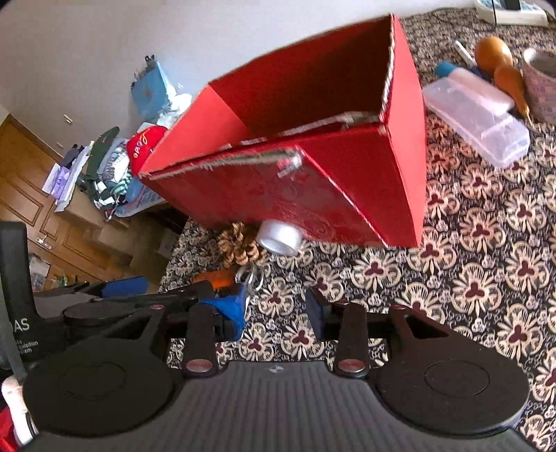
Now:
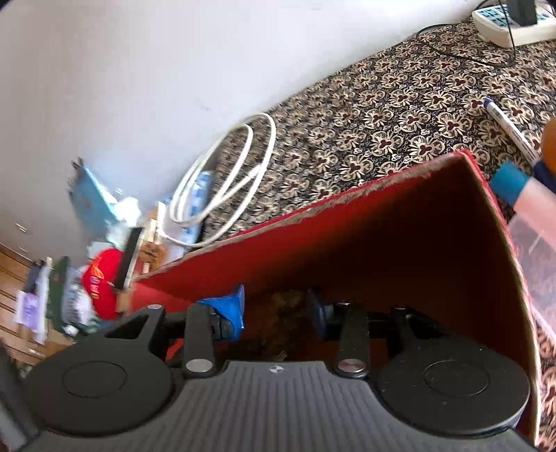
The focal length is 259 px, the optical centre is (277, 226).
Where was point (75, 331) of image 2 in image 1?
[103, 188]
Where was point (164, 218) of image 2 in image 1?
hidden
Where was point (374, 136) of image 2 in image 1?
hidden
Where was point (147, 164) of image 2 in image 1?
[210, 68]
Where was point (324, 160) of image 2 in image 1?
hidden
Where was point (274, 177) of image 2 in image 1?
hidden
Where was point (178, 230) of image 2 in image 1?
hidden
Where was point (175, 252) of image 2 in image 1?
hidden
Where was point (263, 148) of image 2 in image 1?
hidden
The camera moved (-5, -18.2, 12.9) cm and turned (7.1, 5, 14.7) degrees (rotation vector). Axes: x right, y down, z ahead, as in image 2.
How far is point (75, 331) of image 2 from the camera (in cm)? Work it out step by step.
Match in image 1: (103, 188)
Lens distortion: too large to triangulate
Estimated depth ~ 51.5 cm
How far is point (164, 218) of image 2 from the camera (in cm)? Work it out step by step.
Match in image 1: hidden, so can't triangulate
Estimated depth ~ 57.4 cm
